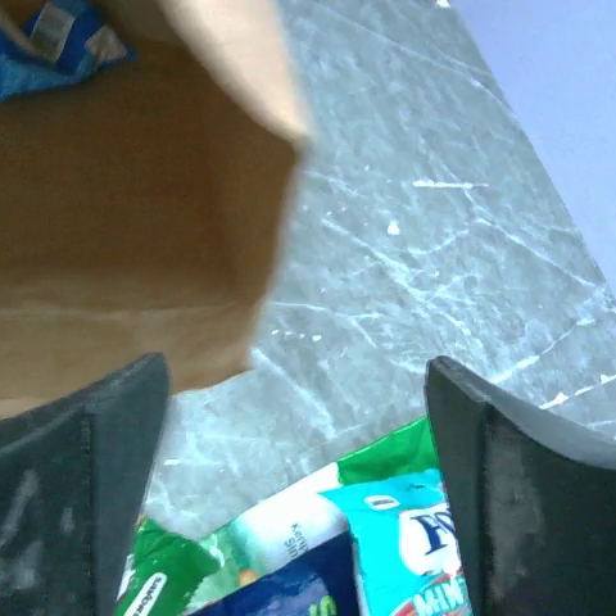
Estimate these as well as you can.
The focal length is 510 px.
<question>Which way, right or left, should the view swing so the shot moves off the small blue packet at x=66, y=44 and onto the blue snack packet at x=316, y=584? Answer in JSON.</question>
<answer>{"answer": "right"}</answer>
<question>Which direction, right or left as seen in the image, should the blue snack packet at x=316, y=584 be nudged to get it farther from the small blue packet at x=66, y=44? Answer in JSON.</question>
<answer>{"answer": "right"}</answer>
<question>If a function returns true when its first argument is farther from the camera, does `check(the blue snack packet at x=316, y=584, the small blue packet at x=66, y=44)` return true? Answer in JSON.</question>
<answer>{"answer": "no"}</answer>
